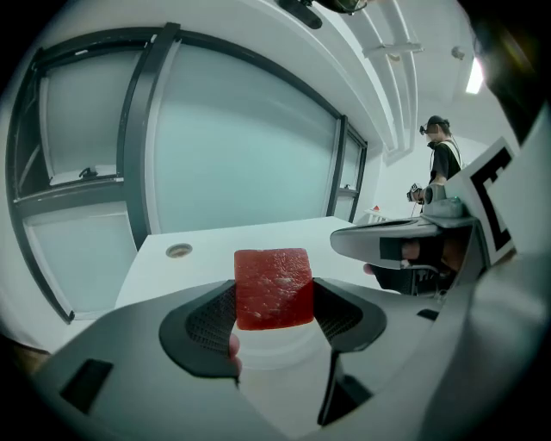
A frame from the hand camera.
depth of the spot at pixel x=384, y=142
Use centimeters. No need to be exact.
Approx. 148 cm.

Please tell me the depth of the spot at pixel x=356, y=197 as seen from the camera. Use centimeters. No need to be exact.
Approx. 193 cm.

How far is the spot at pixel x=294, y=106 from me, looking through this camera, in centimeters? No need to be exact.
Approx. 82 cm.

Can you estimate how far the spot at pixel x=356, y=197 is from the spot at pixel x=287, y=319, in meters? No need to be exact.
Approx. 2.32 m.

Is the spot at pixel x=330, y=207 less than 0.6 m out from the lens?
Nope.

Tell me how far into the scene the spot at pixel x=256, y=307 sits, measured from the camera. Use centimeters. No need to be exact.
Approx. 8 cm.

